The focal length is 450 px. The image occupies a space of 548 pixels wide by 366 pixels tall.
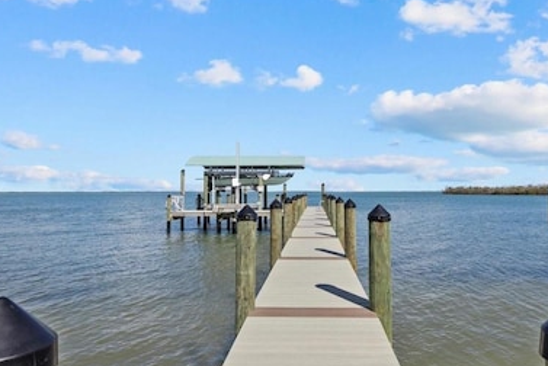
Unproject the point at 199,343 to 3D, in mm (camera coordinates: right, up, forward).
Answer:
(-1452, -3209, 9107)

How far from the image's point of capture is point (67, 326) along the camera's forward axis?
10747mm

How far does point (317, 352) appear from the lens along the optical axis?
18.1ft

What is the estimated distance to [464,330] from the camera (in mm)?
9328

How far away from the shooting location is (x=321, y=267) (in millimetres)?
10900

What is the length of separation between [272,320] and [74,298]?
351 inches

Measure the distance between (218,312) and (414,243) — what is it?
16890 millimetres

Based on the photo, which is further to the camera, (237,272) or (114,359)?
(114,359)

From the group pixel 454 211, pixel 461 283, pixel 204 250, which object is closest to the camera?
pixel 461 283

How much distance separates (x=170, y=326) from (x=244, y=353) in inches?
210

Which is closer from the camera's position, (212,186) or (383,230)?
(383,230)

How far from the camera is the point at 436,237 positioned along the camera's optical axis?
1110 inches

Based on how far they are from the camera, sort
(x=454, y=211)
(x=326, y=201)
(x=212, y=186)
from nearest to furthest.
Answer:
(x=326, y=201) < (x=212, y=186) < (x=454, y=211)

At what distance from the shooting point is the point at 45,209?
80.5 meters

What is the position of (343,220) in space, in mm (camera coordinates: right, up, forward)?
(2175, -1161, 13694)

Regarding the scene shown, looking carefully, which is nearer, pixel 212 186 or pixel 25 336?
pixel 25 336

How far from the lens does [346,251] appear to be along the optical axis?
480 inches

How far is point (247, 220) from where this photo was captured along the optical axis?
7.50 m

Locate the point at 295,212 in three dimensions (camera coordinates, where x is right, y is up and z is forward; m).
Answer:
(1.09, -1.46, 21.51)

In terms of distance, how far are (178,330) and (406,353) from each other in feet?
16.0

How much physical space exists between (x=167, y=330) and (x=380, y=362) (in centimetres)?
616

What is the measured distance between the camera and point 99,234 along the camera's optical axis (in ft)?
109

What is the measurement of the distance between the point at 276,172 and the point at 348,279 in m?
26.7
